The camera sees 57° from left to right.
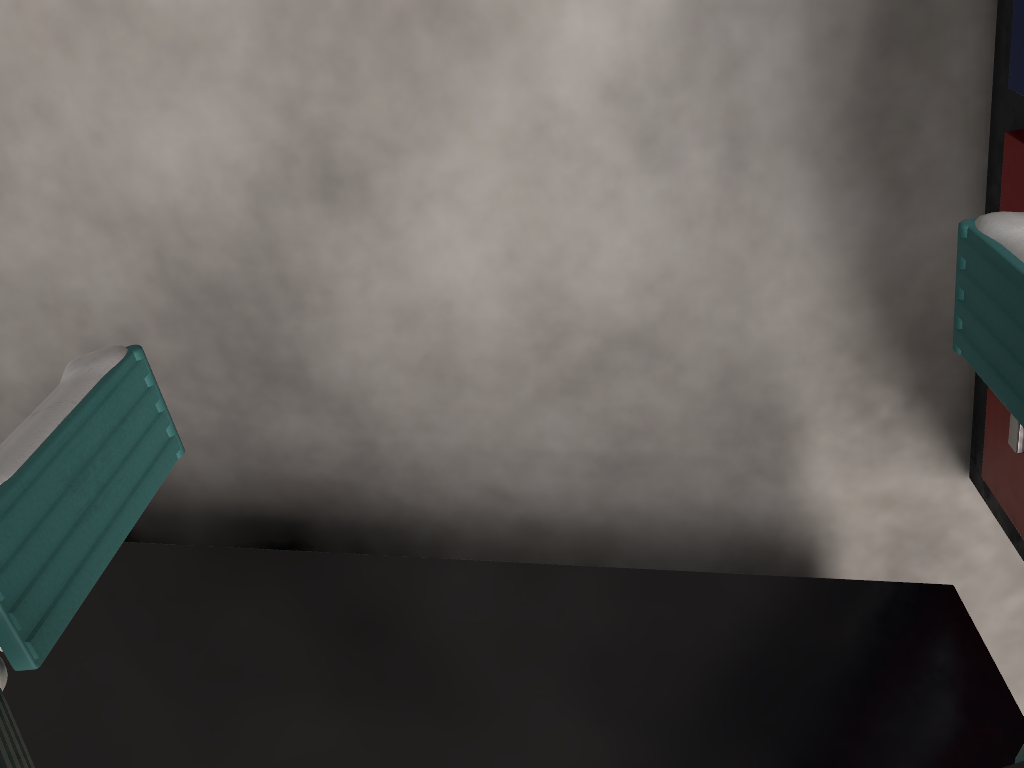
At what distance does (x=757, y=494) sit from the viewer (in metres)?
1.53

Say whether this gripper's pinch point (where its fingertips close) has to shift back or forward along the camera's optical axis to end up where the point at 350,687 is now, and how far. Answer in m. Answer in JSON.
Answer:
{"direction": "forward", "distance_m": 0.884}

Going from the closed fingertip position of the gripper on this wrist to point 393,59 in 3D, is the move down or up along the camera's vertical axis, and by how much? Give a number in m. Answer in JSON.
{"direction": "up", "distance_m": 0.411}

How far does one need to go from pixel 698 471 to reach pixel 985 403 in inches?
16.87

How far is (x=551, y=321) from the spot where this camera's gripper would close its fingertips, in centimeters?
122.7

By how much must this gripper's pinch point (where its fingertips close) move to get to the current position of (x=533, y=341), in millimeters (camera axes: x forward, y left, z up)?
(1240, -27, 56)

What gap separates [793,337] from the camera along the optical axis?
4.559ft

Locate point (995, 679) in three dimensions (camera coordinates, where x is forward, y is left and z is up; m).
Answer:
(1.093, -0.558, -0.341)

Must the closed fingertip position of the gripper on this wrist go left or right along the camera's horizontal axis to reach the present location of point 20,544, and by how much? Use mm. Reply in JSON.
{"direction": "left", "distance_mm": 76}

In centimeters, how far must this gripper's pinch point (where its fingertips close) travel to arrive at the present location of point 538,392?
128.3

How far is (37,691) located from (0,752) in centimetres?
109.8

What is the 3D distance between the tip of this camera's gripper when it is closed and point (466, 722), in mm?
925

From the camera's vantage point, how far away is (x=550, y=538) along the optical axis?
1593mm

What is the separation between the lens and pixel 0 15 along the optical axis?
1.22 m

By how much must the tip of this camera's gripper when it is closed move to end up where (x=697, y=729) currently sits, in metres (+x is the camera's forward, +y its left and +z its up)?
(0.846, -0.195, -0.379)

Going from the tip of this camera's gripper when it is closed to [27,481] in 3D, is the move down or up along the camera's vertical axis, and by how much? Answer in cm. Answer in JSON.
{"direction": "down", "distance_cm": 2.2}

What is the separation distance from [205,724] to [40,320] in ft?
2.42

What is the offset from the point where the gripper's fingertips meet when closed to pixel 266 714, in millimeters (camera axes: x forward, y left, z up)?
(848, 269, -363)

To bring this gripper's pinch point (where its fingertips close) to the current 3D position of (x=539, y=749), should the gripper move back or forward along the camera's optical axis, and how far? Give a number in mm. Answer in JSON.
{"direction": "forward", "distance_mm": 818}

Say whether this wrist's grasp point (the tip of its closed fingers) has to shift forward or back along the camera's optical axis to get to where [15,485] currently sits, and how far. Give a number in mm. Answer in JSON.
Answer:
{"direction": "back", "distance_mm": 35}
